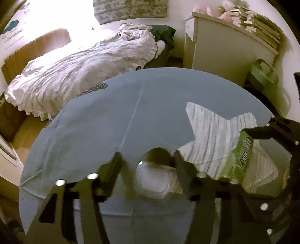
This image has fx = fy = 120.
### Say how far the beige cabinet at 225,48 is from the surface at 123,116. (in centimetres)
66.3 centimetres

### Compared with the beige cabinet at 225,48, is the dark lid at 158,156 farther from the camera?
no

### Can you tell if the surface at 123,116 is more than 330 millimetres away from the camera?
no

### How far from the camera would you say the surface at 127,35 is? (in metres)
1.035 metres

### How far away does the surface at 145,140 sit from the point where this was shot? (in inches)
5.6 inches

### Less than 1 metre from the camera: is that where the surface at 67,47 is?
no

